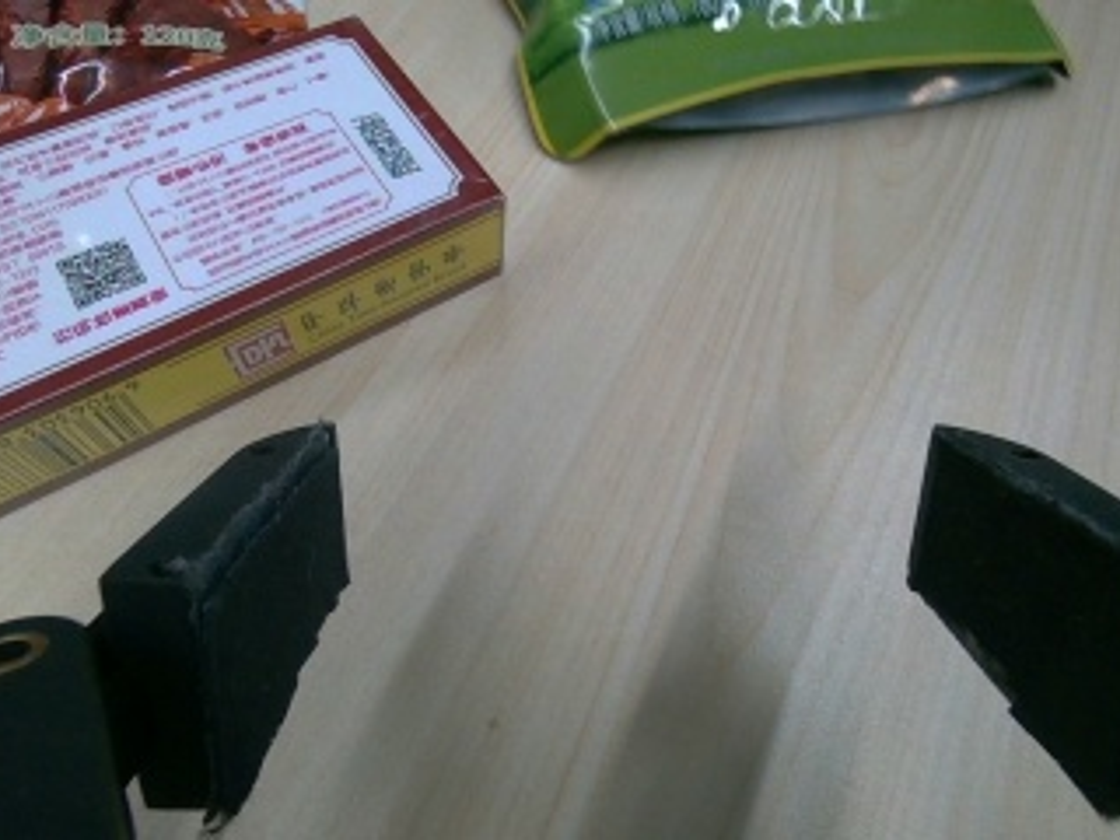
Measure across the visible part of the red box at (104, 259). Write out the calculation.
Actual size ≈ 6.1 cm
Endpoints: (39, 124), (182, 420)
Size in the image = √((182 − 39)² + (420 − 124)²) = 329 px
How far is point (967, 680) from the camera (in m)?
0.13
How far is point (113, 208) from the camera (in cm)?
13.0
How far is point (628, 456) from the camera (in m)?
0.14
